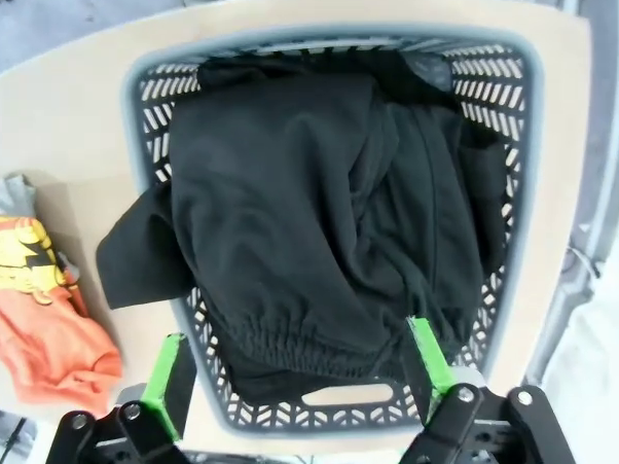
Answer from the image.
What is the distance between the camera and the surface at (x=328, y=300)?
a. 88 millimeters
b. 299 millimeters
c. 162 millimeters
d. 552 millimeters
c
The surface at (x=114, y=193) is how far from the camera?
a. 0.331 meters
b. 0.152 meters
a
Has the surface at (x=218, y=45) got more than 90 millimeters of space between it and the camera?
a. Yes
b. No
a
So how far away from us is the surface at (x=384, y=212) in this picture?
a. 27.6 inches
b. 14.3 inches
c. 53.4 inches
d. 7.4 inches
d
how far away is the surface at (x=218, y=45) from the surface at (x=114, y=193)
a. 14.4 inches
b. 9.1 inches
b
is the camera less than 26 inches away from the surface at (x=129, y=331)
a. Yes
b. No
a
